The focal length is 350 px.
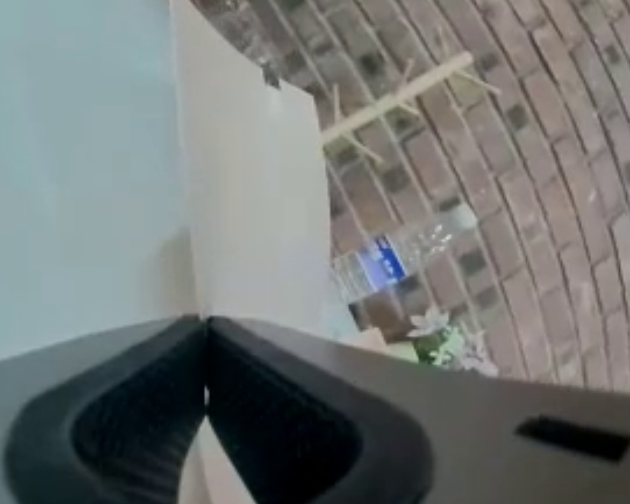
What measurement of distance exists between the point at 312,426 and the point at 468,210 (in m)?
0.459

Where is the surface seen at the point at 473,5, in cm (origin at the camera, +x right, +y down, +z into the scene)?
(29.7, -38.9, 50.9)

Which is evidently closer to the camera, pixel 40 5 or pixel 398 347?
pixel 40 5

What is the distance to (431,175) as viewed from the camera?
1.979 feet

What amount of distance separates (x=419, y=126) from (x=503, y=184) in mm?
178

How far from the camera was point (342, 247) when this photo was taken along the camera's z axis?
64.8 cm

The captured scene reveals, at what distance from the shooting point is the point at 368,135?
585 mm

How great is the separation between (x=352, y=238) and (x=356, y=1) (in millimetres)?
411

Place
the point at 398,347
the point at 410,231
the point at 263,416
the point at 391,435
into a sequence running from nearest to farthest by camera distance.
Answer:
1. the point at 391,435
2. the point at 263,416
3. the point at 410,231
4. the point at 398,347

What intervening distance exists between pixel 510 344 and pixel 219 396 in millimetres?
722

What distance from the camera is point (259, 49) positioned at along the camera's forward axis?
54.1 centimetres

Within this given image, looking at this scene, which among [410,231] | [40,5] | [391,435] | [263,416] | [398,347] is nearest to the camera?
[391,435]

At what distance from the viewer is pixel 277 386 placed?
91 mm

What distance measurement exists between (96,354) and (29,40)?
0.605 ft

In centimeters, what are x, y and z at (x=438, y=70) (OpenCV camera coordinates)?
(18.7, -24.2, 46.4)

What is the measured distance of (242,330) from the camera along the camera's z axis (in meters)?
0.109

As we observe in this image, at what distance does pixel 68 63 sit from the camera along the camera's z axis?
160 mm

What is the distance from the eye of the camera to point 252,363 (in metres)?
0.100

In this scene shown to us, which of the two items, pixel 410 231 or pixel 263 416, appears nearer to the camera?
pixel 263 416

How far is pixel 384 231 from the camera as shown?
636 mm

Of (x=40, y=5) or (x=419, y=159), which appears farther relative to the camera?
(x=419, y=159)

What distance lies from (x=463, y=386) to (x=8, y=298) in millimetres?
151

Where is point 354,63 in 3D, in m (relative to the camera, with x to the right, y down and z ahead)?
(0.081, -0.308, 0.548)
